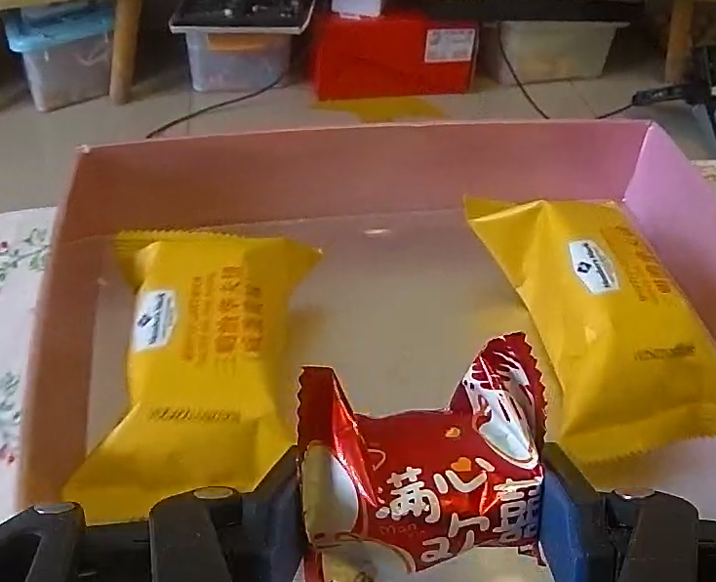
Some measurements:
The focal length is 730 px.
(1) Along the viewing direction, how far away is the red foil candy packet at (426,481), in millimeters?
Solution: Roughly 120 millimeters from the viewpoint.
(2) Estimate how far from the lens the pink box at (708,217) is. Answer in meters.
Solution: Roughly 0.274 meters from the viewpoint.
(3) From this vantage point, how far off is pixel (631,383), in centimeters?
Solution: I'd say 20.9 centimeters.
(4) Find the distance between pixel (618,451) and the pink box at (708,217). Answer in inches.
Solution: Estimated: 5.0 inches.
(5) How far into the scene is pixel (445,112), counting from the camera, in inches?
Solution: Pixel (445,112) sits about 39.2 inches away.
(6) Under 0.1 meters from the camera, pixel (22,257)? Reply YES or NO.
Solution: NO.
